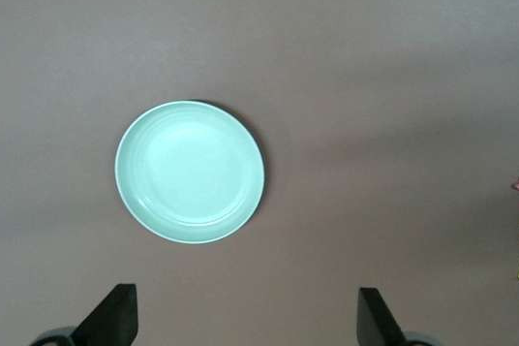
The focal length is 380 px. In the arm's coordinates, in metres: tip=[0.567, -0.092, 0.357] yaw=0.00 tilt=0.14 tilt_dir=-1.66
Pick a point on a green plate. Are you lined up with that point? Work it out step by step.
Green plate: at (190, 172)
Spot straight below the gripper: (267, 149)
Error right in the picture ~ -0.108 m
Error up in the picture ~ -0.030 m
Picture right, in the arm's axes = (cos(yaw), sin(yaw)) = (cos(0.00), sin(0.00)) = (1.000, 0.000)
Picture up, in the arm's axes = (-sin(yaw), cos(yaw)) = (0.000, 1.000)
Move = error right * picture right + error up * picture up = -0.108 * (1.000, 0.000) + (-0.030) * (0.000, 1.000) = (-0.108, -0.030) m
Target = tip + move = (0.567, -0.092) + (-0.108, -0.030) = (0.459, -0.122) m
Distance to move = sqrt((-0.108)**2 + (-0.030)**2) = 0.112 m
Lined up (within 0.02 m)? 0.112 >= 0.02, so no
